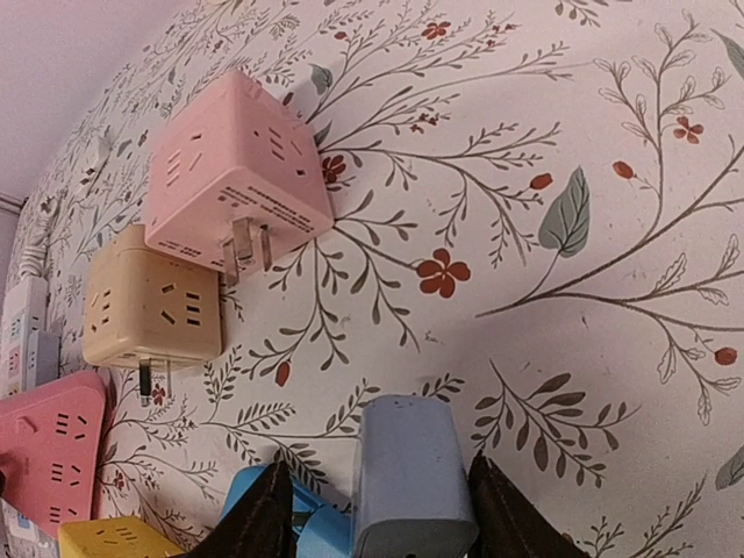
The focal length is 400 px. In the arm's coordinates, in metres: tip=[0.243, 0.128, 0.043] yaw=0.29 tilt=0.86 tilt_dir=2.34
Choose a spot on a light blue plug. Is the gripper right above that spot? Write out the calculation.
Light blue plug: pixel (407, 477)
Where the gripper would land: (379, 479)
Error right in the picture ≈ 0.012 m
Error up in the picture ≈ 0.004 m
Picture right, in the arm's axes = (cos(yaw), sin(yaw)) = (cos(0.29), sin(0.29)) = (0.958, 0.286)
Picture up, in the arm's axes = (-sin(yaw), cos(yaw)) = (-0.286, 0.958)
Move = error right × picture right + error up × picture up = 0.012 × (0.958, 0.286) + 0.004 × (-0.286, 0.958) = (0.010, 0.007) m
Goal = tip + move = (0.243, 0.128) + (0.010, 0.007) = (0.253, 0.135) m
Distance to move = √(0.010² + 0.007²) = 0.012 m
Lined up (within 0.02 m)? 0.012 < 0.02, so yes
